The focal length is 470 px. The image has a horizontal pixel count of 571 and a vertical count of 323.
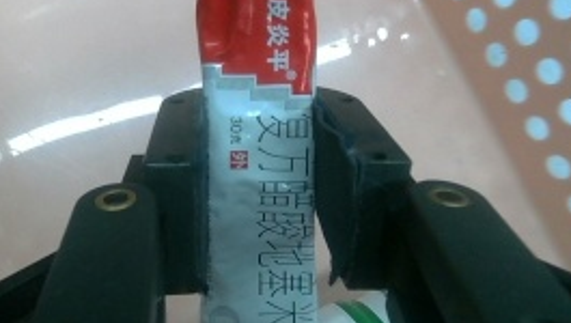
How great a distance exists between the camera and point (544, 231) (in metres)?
0.186

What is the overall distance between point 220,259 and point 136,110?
0.090 metres

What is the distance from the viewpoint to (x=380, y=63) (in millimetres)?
192

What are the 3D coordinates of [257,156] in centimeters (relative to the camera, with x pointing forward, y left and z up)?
(9.5, 0.6, 0.1)

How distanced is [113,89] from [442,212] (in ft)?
0.434

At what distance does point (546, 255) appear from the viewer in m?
0.185

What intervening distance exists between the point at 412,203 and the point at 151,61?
0.127 m

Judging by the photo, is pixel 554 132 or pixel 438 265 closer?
pixel 438 265

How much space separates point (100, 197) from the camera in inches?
2.98

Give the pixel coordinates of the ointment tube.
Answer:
(257, 184)

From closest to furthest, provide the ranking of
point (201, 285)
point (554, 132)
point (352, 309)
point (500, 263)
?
point (500, 263) → point (201, 285) → point (352, 309) → point (554, 132)

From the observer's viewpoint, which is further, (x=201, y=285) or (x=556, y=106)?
(x=556, y=106)

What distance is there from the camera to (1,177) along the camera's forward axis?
152 mm

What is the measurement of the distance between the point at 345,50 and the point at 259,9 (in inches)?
4.37

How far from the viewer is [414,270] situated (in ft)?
0.254

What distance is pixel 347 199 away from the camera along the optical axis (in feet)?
0.280

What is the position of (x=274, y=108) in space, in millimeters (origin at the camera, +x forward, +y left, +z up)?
(89, 2, 10)

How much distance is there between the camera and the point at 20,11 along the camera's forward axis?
0.168 m
